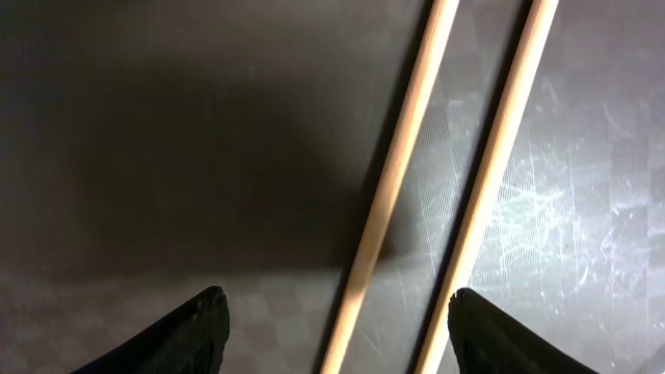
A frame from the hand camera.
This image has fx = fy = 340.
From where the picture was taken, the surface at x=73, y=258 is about 4.6 inches away.
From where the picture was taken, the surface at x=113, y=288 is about 4.7 inches away.
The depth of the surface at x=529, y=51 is 3.8 inches.
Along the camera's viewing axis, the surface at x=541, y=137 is 4.2 inches out.
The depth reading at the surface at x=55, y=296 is 4.8 inches.
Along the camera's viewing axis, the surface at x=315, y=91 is 4.0 inches out.
